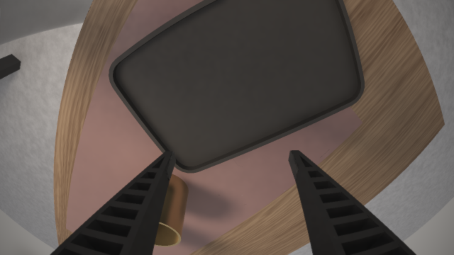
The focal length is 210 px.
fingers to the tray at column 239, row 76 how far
11.3cm from the fingertips.

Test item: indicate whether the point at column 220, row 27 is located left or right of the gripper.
Left, that's it.

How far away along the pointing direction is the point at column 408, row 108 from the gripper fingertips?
12.1cm forward.

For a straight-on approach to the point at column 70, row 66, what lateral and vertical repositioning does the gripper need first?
20.1cm left and 4.3cm up should do it.

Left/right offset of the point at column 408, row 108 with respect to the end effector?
Probably 27.4cm right.

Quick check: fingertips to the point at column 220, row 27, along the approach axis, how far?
11.0cm more.

